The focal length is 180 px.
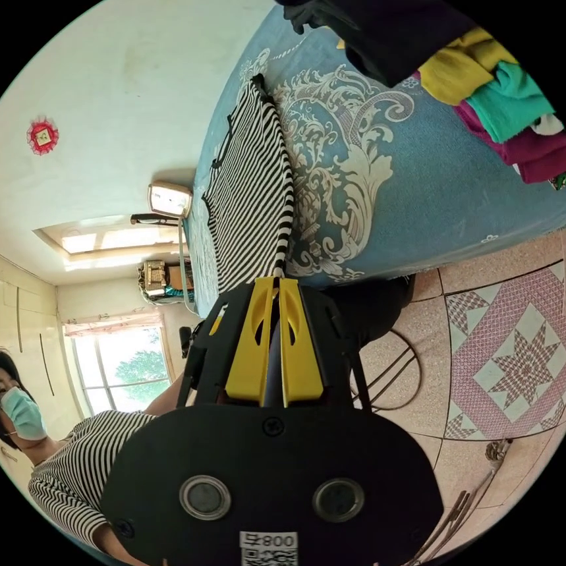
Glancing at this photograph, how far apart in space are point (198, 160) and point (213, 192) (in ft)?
2.054

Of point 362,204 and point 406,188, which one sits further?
point 362,204

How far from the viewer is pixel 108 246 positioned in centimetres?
191.3

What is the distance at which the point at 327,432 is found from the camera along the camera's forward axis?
0.142 feet

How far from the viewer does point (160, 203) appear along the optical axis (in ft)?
4.333

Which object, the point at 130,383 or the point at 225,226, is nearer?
the point at 225,226

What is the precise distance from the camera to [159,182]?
1.124m

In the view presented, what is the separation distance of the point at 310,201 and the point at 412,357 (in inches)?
29.39

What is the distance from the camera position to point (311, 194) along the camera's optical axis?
0.862ft

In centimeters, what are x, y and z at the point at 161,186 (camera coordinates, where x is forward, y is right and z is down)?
(113.6, -94.0, -76.0)

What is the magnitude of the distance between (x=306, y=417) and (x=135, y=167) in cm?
161.5

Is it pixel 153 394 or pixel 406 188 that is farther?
pixel 153 394

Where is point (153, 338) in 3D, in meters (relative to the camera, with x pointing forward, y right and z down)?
(3.238, -2.757, 1.184)

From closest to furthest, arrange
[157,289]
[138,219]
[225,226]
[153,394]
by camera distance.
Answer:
[225,226]
[138,219]
[157,289]
[153,394]

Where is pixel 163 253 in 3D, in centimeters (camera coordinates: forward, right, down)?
(251.4, -188.0, -47.6)

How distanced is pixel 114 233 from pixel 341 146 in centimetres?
267.0

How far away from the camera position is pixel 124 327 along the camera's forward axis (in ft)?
9.272

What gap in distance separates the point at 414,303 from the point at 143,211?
221.0 cm

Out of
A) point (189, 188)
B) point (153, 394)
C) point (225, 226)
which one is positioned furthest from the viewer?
point (153, 394)

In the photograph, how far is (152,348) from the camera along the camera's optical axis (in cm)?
320.2

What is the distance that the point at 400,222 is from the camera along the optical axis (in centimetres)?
16.7

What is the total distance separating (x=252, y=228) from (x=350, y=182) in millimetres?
290

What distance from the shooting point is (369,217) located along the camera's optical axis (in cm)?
18.9
